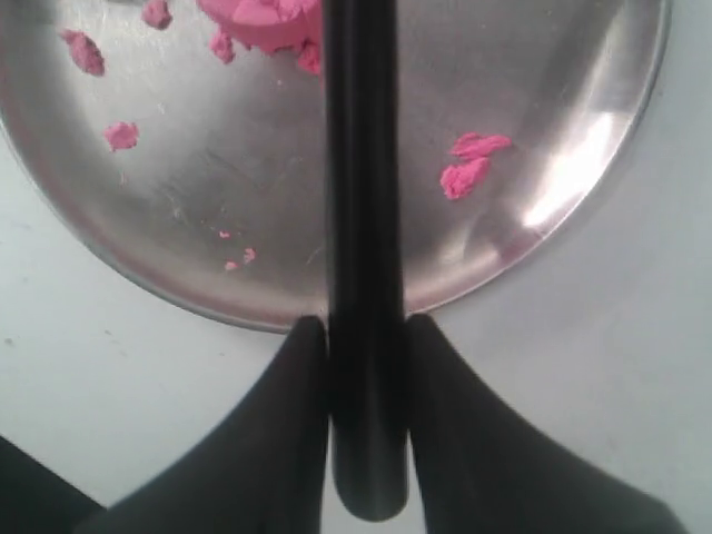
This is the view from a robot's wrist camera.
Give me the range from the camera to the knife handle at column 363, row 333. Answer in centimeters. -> 11.2 cm
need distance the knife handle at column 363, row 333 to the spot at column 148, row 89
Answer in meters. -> 0.164 m
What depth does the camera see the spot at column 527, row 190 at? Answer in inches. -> 8.7 in
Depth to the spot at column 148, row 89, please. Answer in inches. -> 8.9 in
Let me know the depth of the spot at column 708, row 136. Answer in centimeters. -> 22.3 cm
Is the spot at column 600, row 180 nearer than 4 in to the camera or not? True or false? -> false
